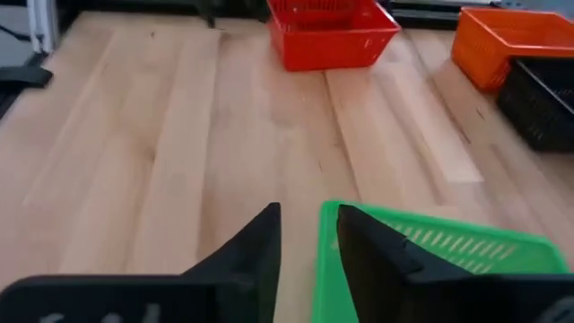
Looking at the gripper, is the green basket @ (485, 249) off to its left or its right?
right
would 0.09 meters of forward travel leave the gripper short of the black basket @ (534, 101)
yes
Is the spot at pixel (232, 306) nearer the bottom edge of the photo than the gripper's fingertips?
yes
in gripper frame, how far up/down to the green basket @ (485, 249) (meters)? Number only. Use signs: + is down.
0.067
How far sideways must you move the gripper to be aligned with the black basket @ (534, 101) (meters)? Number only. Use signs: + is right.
0.258
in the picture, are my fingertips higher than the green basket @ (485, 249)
yes
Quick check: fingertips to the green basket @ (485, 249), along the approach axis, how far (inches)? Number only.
2.6
